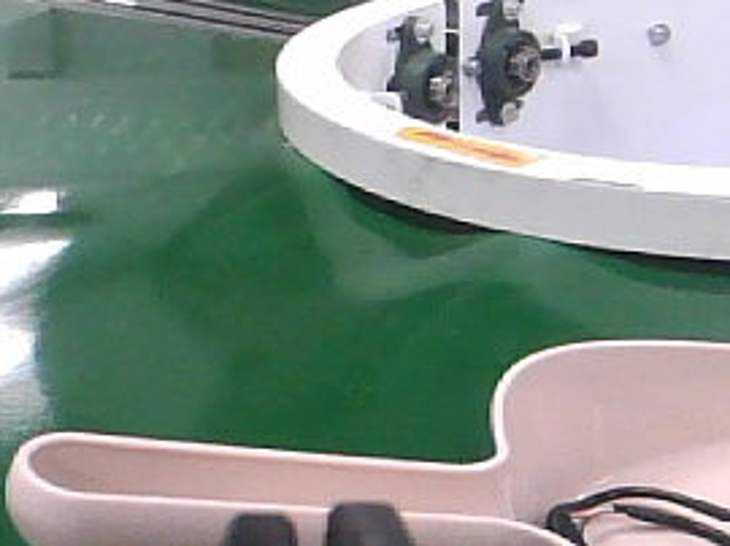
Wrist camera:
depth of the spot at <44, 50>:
108 centimeters.
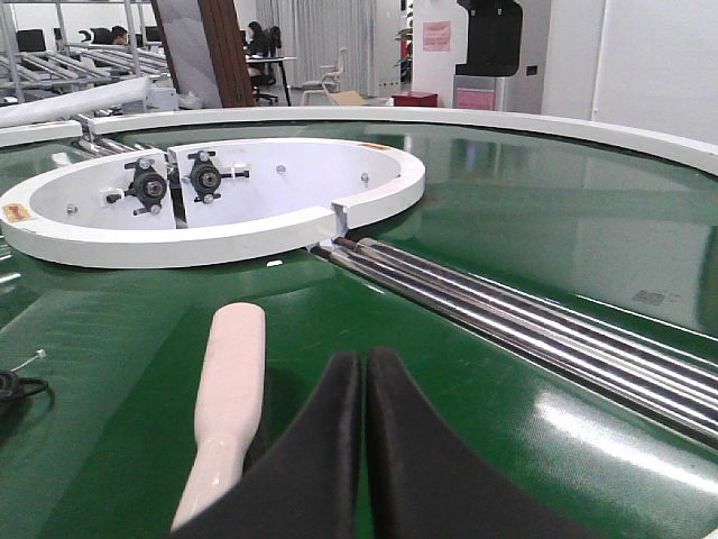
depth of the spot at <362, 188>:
109 centimeters.
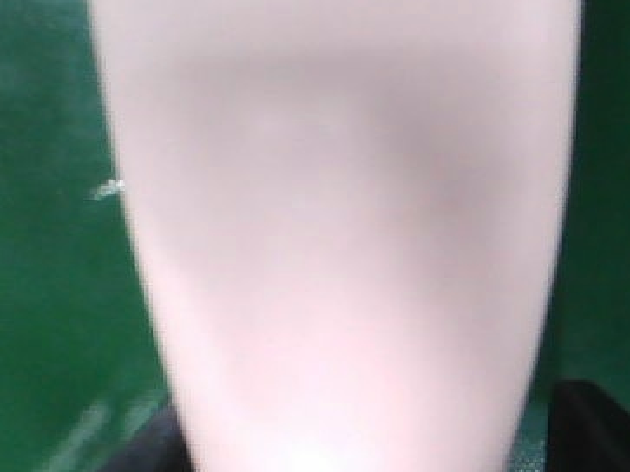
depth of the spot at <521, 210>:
9 centimeters.
